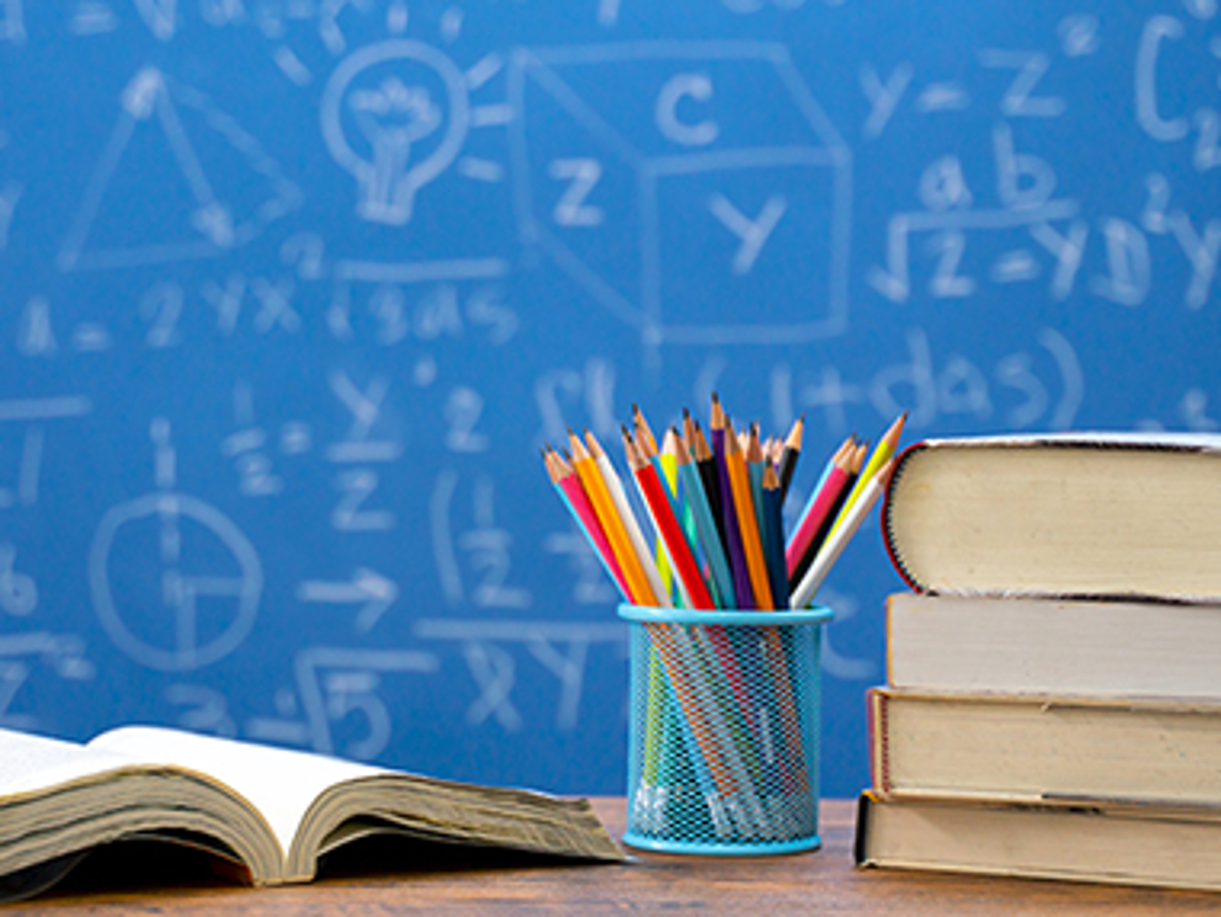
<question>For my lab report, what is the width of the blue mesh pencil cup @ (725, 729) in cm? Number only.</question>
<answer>7.7</answer>
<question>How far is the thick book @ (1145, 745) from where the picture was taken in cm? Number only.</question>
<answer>96.9</answer>
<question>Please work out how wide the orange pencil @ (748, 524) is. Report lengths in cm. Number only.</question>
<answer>0.7</answer>
